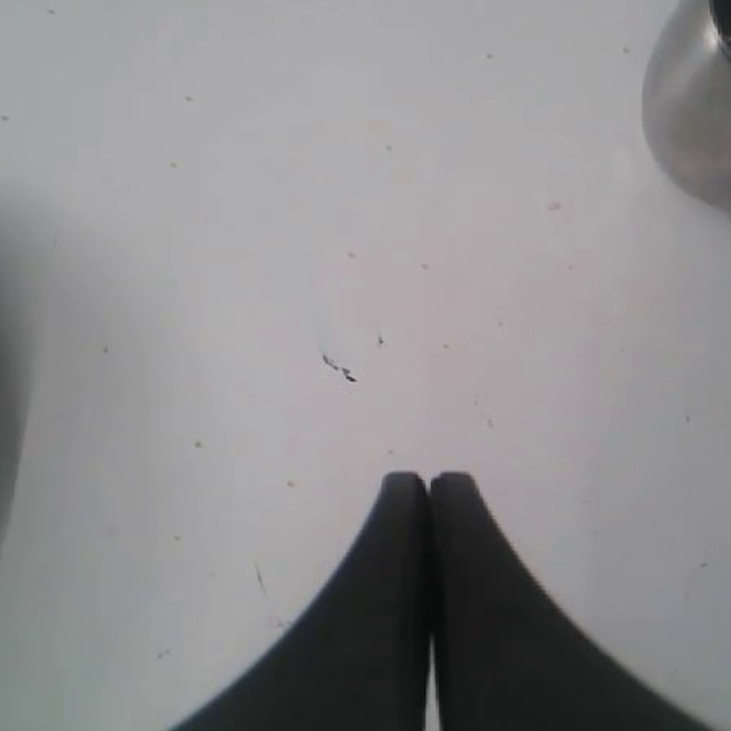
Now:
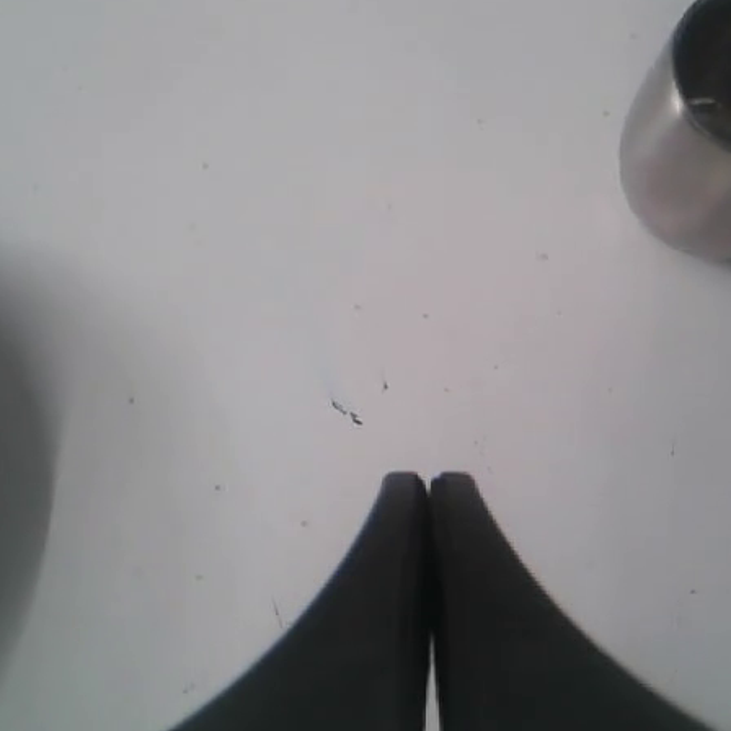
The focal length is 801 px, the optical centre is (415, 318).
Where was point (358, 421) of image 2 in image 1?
[350, 378]
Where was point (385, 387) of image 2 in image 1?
[380, 343]
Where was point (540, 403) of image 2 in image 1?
[546, 364]
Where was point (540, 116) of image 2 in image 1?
[556, 52]
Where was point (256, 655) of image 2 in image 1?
[237, 621]
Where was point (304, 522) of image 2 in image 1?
[290, 484]
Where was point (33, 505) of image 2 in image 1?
[1, 458]
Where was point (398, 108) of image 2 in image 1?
[402, 39]
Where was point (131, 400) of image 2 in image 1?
[107, 349]
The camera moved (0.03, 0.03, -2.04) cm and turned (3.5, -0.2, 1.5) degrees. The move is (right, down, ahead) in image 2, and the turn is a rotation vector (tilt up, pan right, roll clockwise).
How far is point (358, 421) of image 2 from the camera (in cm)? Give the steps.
Same point in image 1: (350, 378)
Lens distortion: small
With the camera's turn undone = (350, 378) rotated by (-3.5, 0.2, -1.5) degrees = (355, 429)
Parallax in y = 429 - 421 = 8 px, too small to triangulate
Depth by eye ≈ 28.5 cm
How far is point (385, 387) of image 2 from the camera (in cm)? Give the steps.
Same point in image 1: (380, 343)
Lens distortion: small
With the camera's turn undone = (380, 343) rotated by (-3.5, 0.2, -1.5) degrees = (384, 393)
Parallax in y = 393 - 387 = 6 px, too small to triangulate
Depth by eye ≈ 28.9 cm
